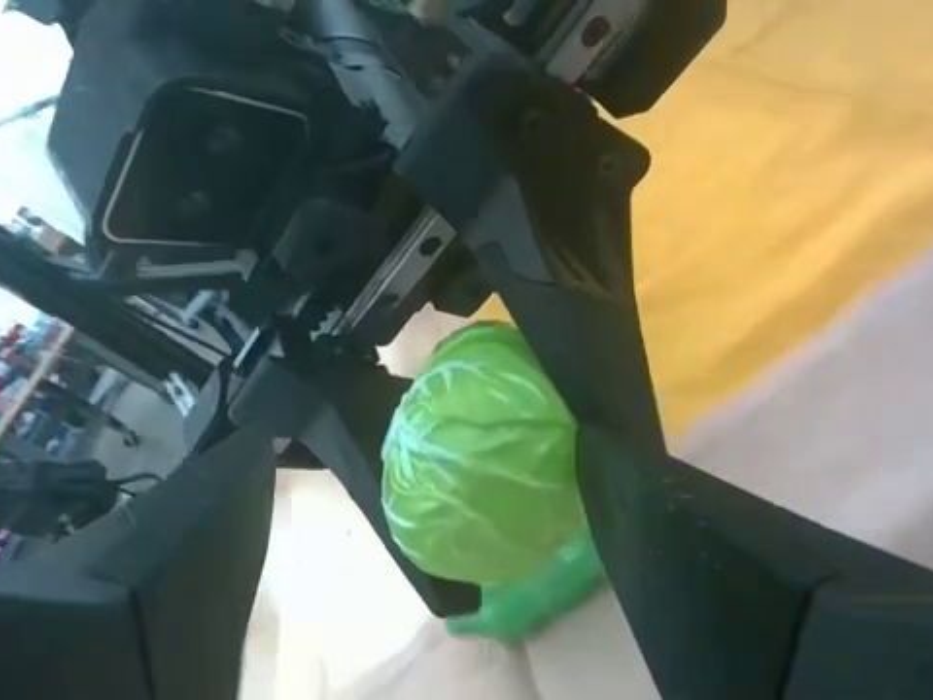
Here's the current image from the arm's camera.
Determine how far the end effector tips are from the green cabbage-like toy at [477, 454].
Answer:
0.3 inches
